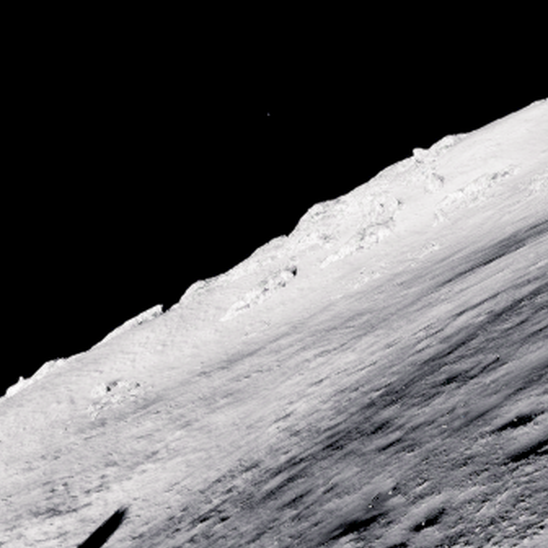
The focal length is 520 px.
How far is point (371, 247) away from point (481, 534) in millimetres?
66937

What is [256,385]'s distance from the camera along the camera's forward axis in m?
39.0

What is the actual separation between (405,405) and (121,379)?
2466 inches

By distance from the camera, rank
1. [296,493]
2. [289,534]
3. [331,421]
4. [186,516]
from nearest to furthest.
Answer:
1. [289,534]
2. [296,493]
3. [331,421]
4. [186,516]

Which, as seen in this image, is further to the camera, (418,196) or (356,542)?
(418,196)

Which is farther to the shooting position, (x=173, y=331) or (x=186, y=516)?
(x=173, y=331)

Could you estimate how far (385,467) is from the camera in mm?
8127

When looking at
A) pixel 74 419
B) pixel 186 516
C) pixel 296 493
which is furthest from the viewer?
pixel 74 419

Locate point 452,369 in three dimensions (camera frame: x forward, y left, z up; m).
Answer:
(12.10, -4.29, -2.27)

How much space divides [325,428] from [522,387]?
9.85m

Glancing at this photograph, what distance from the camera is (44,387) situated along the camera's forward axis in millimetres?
77262

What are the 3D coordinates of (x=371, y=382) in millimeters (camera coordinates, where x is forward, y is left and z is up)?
(18678, -3590, -3937)

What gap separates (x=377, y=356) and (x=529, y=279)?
8.49m

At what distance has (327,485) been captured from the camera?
9.64 metres

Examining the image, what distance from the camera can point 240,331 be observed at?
224 ft

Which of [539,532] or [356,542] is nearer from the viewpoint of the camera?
[539,532]

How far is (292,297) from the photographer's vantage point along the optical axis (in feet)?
229

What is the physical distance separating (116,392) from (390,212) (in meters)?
44.1

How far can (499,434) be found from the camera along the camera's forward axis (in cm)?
640

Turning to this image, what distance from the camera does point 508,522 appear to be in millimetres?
4352

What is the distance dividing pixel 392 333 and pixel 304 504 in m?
18.5

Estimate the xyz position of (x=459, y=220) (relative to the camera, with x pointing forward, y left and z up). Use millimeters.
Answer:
(60214, -22161, 6261)

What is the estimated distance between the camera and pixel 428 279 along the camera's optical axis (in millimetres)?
41842
